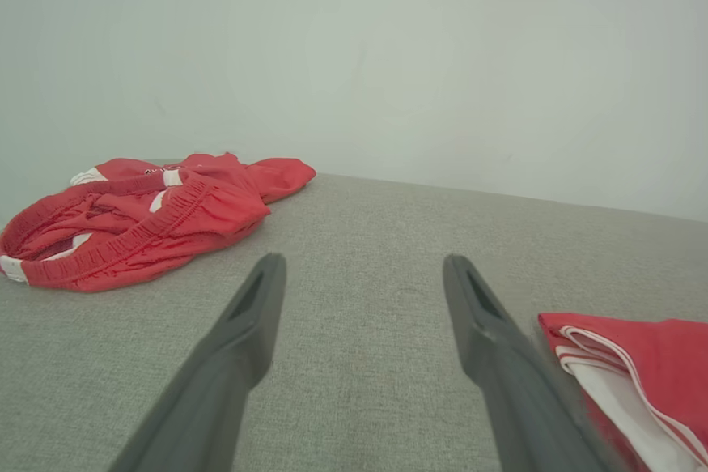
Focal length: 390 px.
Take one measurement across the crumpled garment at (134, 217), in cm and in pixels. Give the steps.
True size ≈ 26.9 cm
Edges: (4, 274), (274, 157)
Size in pixels = √((274 − 4)² + (274 − 157)²) = 294 px
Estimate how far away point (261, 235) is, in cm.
34.1
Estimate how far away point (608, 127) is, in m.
0.639
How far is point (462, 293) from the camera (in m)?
0.094
